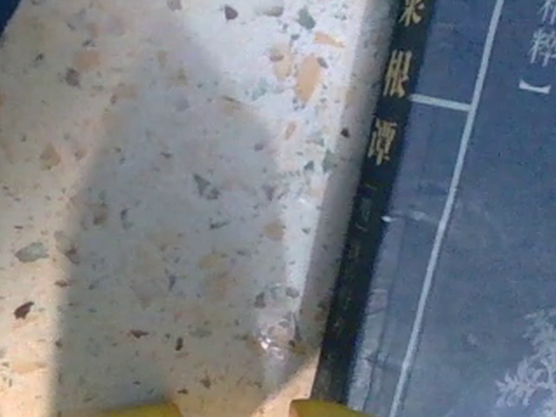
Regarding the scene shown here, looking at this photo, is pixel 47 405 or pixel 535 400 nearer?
pixel 47 405

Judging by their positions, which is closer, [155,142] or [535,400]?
[155,142]

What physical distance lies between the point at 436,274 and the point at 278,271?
0.02 m

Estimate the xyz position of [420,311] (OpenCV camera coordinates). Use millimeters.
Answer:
(19, 14, 93)

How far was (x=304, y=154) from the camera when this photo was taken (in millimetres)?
88

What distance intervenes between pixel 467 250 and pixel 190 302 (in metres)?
0.04

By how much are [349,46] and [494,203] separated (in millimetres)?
28

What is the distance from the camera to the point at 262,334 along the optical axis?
0.09 meters

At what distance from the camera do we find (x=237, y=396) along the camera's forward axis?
9.4cm

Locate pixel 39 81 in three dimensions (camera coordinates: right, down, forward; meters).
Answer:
(-0.026, -0.014, 0.071)

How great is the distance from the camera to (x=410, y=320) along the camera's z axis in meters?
0.09

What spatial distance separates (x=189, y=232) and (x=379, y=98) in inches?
1.20

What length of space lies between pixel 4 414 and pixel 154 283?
0.93 inches

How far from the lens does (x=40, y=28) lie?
7.0 centimetres

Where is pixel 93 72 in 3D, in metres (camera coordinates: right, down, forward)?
(-0.020, -0.015, 0.073)

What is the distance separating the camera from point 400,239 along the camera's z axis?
89mm

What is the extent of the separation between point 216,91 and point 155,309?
0.03 metres

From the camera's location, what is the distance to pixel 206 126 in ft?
0.27

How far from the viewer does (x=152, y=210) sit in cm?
8.1

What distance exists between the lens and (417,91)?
3.31 inches
